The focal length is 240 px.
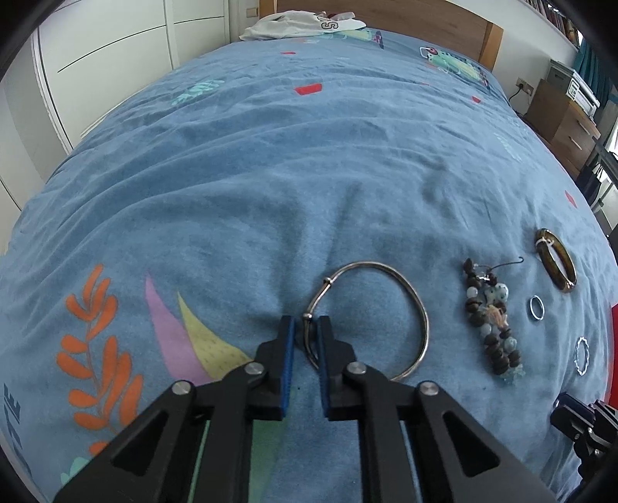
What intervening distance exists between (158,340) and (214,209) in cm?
8.6

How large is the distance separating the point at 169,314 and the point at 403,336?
126mm

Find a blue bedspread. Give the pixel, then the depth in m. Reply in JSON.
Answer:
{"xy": [270, 174], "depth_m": 0.154}

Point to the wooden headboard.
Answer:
(443, 19)

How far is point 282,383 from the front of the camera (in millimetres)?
72

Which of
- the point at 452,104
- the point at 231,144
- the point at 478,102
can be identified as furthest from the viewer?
the point at 478,102

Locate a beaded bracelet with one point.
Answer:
[493, 321]

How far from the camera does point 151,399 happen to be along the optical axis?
0.09 metres

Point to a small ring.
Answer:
(537, 307)

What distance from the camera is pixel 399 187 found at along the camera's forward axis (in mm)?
159

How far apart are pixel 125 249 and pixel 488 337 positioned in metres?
0.24

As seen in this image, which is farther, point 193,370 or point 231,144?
point 231,144

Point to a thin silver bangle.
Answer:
[417, 301]

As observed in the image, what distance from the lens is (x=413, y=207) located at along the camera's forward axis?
15.0cm

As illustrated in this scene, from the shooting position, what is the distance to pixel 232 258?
12.7cm

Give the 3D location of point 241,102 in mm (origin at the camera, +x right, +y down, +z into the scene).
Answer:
(-75, -185, 226)

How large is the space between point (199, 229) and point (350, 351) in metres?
0.11

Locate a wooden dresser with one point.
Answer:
(564, 120)

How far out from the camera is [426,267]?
13.1cm

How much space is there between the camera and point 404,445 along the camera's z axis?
0.139ft

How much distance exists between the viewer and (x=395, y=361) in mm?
106

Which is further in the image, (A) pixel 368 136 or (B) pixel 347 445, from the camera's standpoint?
(A) pixel 368 136

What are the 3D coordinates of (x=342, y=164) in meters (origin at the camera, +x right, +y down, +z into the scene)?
(0.028, -0.073, 0.168)
